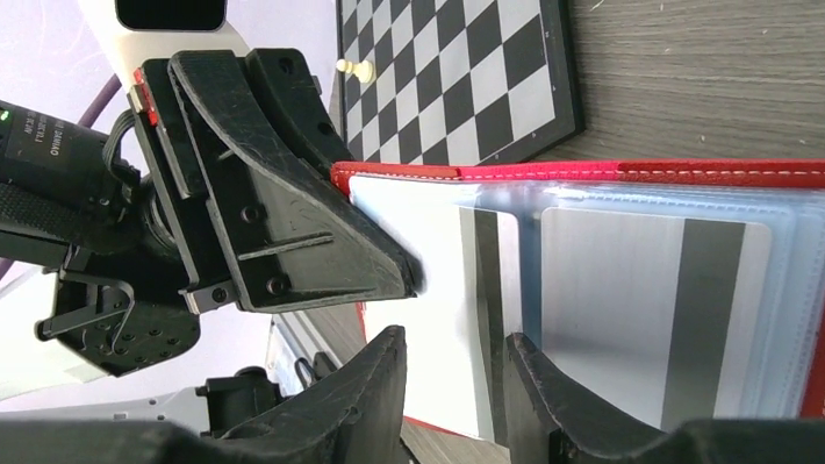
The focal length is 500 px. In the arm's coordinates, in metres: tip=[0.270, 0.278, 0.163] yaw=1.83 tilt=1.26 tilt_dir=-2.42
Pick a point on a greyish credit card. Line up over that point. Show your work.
Greyish credit card: at (654, 278)
Going straight down, the gripper lands at: (482, 338)
Offset right in the picture ≈ 0.051 m
Offset up in the picture ≈ 0.013 m
Picture right, in the arm's axes = (cos(yaw), sin(yaw)) = (cos(1.83), sin(1.83)) = (-0.256, 0.967)
Picture up, in the arm's axes = (-sin(yaw), cos(yaw)) = (-0.967, -0.256)
Move = offset right × picture right + offset up × picture up = 0.051 × (-0.256, 0.967) + 0.013 × (-0.967, -0.256) = (-0.026, 0.046) m
New position = tip + move = (0.270, 0.278) + (-0.026, 0.046) = (0.244, 0.324) m
Length of the move = √((-0.026)² + 0.046²) = 0.053 m
Lined up before the move (within 0.02 m)? 0.053 ≥ 0.02, so no
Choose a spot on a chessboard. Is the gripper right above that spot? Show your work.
Chessboard: at (470, 101)
Going straight down, the gripper lands at: (482, 338)
Offset right in the picture ≈ -0.149 m
Offset up in the picture ≈ 0.174 m
Picture right, in the arm's axes = (cos(yaw), sin(yaw)) = (cos(1.83), sin(1.83)) = (-0.256, 0.967)
Picture up, in the arm's axes = (-sin(yaw), cos(yaw)) = (-0.967, -0.256)
Move = offset right × picture right + offset up × picture up = -0.149 × (-0.256, 0.967) + 0.174 × (-0.967, -0.256) = (-0.130, -0.189) m
New position = tip + move = (0.270, 0.278) + (-0.130, -0.189) = (0.140, 0.089) m
Length of the move = √((-0.130)² + (-0.189)²) = 0.229 m
Lined up (within 0.02 m)? 0.229 ≥ 0.02, so no
